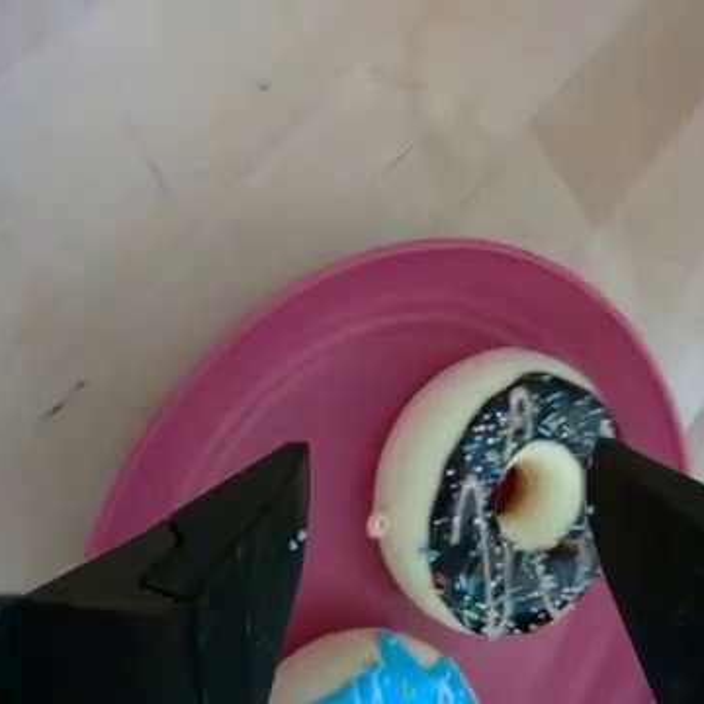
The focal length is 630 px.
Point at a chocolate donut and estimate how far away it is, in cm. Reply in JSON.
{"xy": [509, 517], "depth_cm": 17.8}
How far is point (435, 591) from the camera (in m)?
0.165
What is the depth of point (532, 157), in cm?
21.2
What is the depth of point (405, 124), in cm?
18.8
